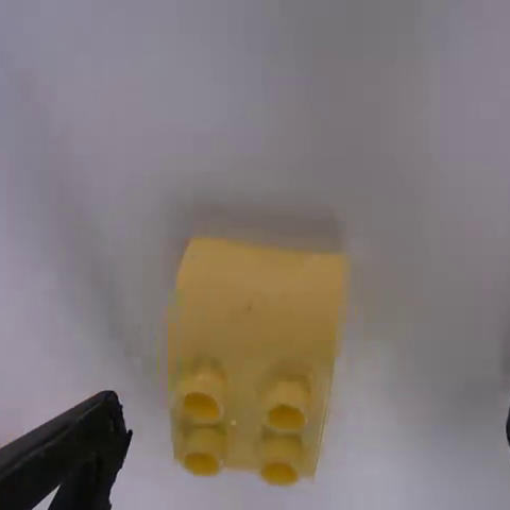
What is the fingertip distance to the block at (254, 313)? 1.3 inches
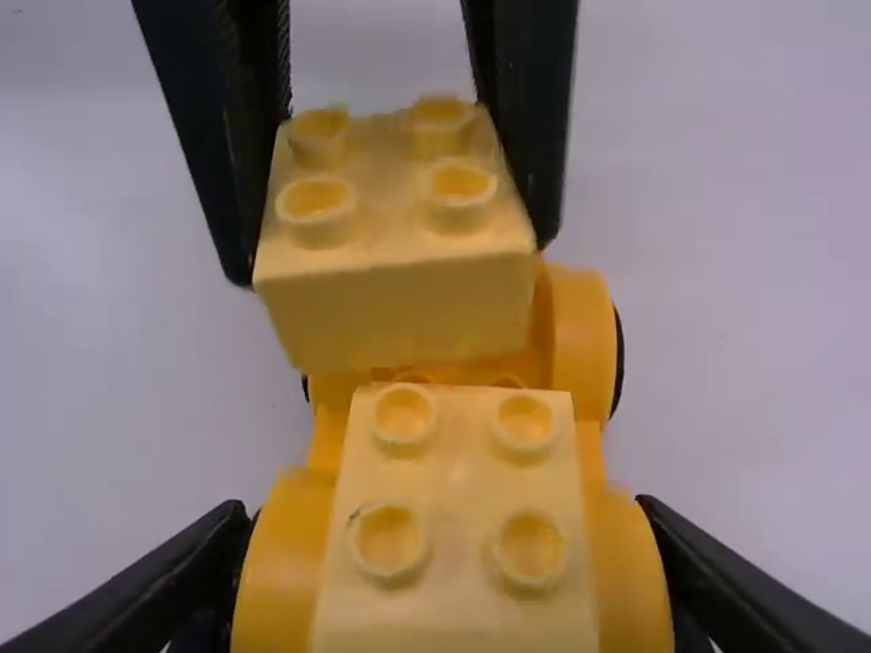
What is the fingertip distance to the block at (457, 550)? 1.3 inches
